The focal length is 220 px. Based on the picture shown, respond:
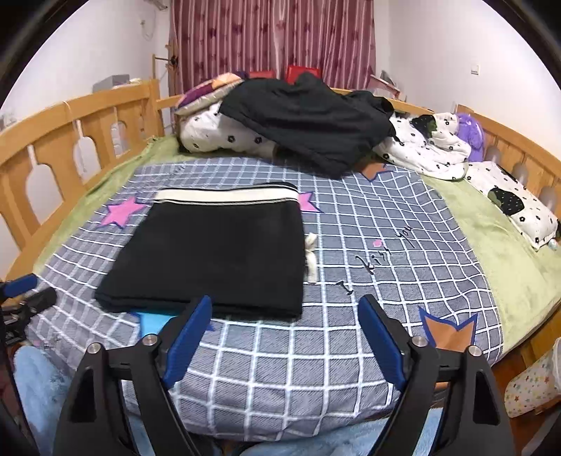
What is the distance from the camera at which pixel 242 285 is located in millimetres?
268

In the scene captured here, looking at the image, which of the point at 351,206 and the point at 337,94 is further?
the point at 337,94

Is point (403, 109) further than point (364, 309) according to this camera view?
Yes

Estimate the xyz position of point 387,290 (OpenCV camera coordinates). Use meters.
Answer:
(0.160, 0.081, 0.303)

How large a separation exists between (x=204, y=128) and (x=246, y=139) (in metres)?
0.169

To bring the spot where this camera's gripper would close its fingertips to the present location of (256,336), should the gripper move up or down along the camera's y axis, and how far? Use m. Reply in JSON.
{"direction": "down", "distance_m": 0.085}

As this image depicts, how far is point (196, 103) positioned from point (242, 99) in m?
0.229

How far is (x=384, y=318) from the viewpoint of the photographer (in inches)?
3.40

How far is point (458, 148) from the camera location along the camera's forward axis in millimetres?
764

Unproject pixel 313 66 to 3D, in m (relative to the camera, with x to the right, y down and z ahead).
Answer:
(0.319, -1.909, 1.812)

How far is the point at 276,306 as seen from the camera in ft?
0.844

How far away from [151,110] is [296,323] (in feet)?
4.299

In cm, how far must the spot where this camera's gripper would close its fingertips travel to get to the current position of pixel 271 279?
15.2

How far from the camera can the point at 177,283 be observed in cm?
26.0

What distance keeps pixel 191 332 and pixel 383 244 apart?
38.7 cm

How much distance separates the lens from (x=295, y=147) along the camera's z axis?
57.8cm

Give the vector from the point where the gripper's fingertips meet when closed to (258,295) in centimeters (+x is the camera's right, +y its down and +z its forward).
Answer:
(-3.4, 3.4, 13.3)

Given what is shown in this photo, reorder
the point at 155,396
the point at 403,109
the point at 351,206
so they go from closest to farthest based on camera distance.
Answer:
the point at 155,396, the point at 351,206, the point at 403,109

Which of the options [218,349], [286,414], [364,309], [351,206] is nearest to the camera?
[364,309]

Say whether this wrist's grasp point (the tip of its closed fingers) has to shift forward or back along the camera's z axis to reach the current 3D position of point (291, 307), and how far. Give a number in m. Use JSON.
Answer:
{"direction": "forward", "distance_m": 0.132}

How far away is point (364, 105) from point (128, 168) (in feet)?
3.231

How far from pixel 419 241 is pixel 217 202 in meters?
0.420

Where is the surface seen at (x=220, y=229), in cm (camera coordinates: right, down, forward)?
(-10.4, -1.6, 34.2)

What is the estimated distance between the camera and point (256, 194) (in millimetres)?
391

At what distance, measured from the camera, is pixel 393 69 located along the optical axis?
170.5 centimetres

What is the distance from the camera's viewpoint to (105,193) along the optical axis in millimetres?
561

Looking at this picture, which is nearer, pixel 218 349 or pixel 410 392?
pixel 410 392
